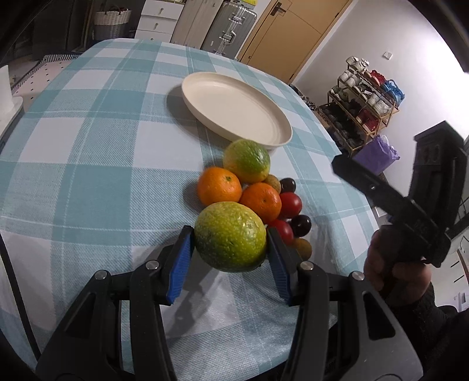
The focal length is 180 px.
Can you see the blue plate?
no
Can you see the empty cream round plate?
yes
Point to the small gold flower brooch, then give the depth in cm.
I can't find the small gold flower brooch in this picture.
Point to the teal-checked tablecloth, then give the depth in cm.
(x=88, y=164), 15.0 cm
Give me the depth of the large round green-yellow citrus fruit at (x=231, y=236). Answer in cm.
9.9 cm, roughly.
